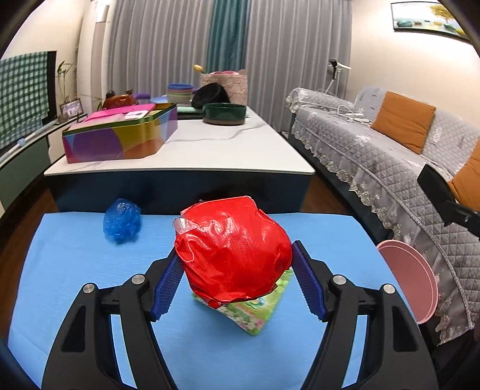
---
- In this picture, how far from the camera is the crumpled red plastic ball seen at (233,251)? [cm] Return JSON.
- {"answer_cm": 9.7}
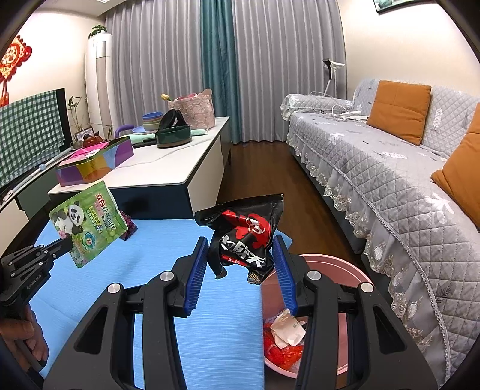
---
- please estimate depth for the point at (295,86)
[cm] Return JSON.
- {"answer_cm": 178.5}
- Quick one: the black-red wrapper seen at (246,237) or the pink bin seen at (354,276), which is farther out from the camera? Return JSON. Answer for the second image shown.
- {"answer": "pink bin"}
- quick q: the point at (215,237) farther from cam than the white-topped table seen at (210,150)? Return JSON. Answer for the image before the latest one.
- {"answer": false}
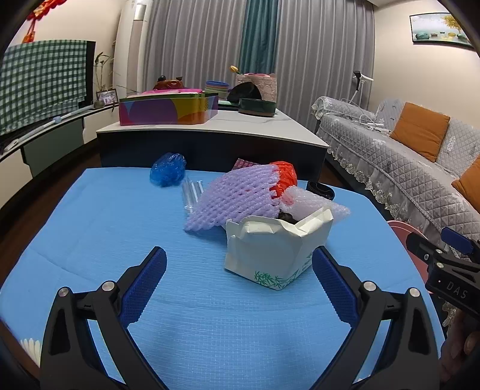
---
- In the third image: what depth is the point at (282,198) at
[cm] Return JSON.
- {"answer_cm": 20.6}
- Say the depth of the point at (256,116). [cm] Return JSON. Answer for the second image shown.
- {"answer_cm": 200.0}
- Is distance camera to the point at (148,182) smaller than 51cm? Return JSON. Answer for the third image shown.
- {"answer": true}
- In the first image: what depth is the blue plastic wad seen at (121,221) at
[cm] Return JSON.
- {"answer_cm": 24.9}
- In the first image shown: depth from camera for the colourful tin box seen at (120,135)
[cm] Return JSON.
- {"answer_cm": 26.7}
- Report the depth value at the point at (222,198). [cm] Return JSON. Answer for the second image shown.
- {"answer_cm": 109.5}
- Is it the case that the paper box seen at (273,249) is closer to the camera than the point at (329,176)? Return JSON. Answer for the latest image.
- {"answer": true}
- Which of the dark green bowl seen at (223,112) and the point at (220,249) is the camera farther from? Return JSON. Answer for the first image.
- {"answer": "dark green bowl seen at (223,112)"}
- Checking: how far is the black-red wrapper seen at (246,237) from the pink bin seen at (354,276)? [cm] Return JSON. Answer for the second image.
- {"answer_cm": 31.3}
